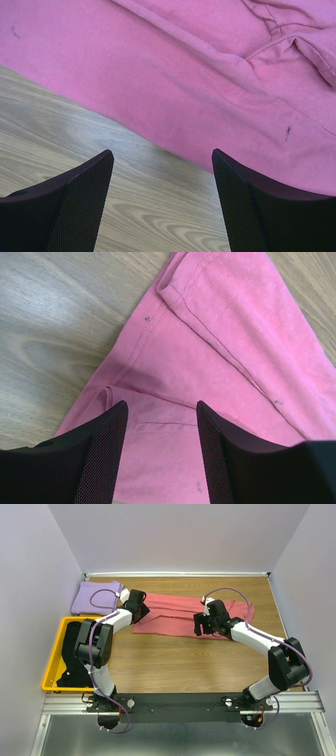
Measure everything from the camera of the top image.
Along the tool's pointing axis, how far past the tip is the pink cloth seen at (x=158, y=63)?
93 millimeters.
